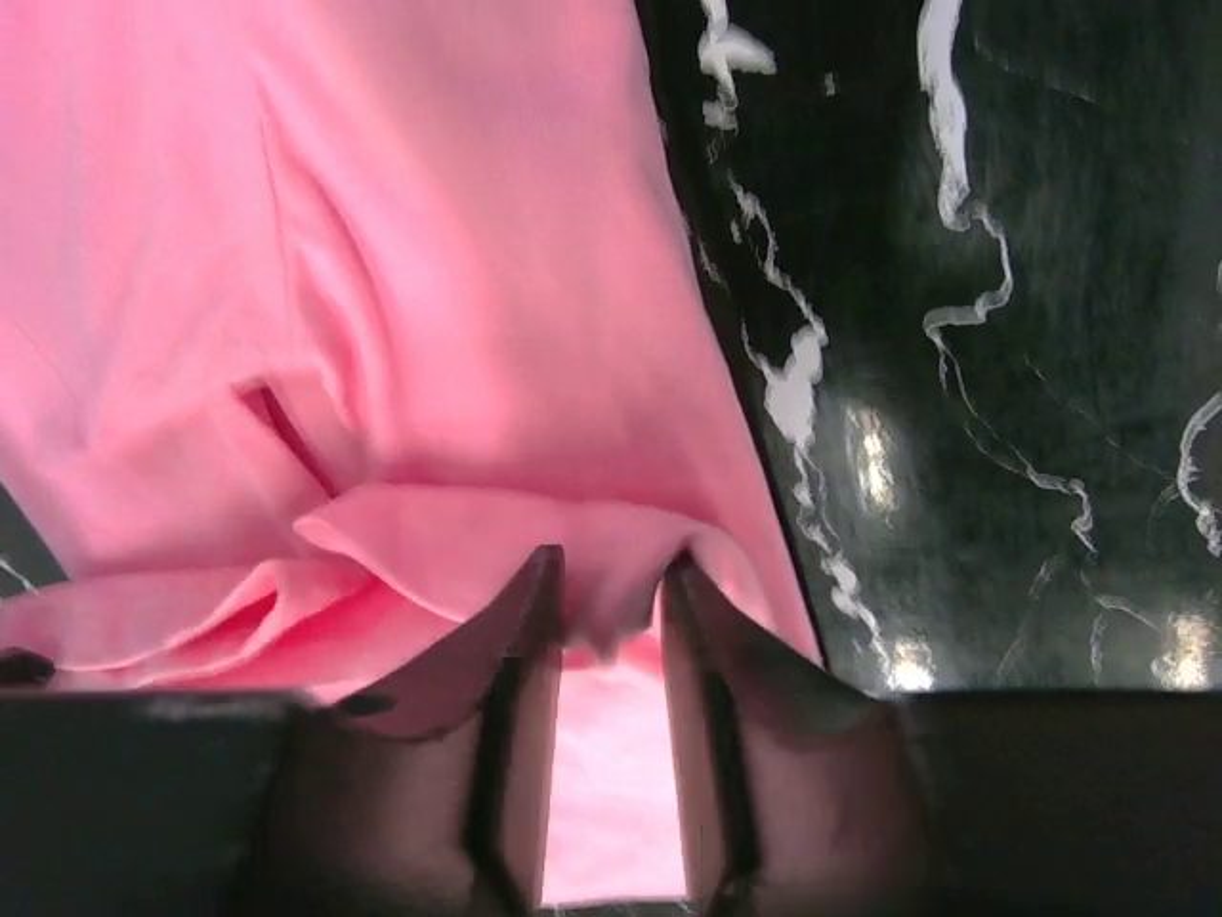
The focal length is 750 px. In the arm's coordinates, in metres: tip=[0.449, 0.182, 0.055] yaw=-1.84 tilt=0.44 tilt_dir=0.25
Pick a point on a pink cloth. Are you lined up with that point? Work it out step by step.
Pink cloth: at (354, 335)
Spot straight below the gripper: (628, 520)
Gap right in the image ≈ -0.067 m
Gap up in the image ≈ 0.033 m
Image right, in the arm's axes = (cos(yaw), sin(yaw)) = (cos(-1.84), sin(-1.84)) = (-0.266, -0.964)
Image up, in the arm's axes = (-sin(yaw), cos(yaw)) = (0.964, -0.266)
Move = gap right × image right + gap up × image up = -0.067 × (-0.266, -0.964) + 0.033 × (0.964, -0.266) = (0.050, 0.056) m
Target = tip + move = (0.449, 0.182) + (0.050, 0.056) = (0.499, 0.238) m
Distance to move = √(0.050² + 0.056²) = 0.075 m
Lined up (within 0.02 m)? 0.075 ≥ 0.02, so no
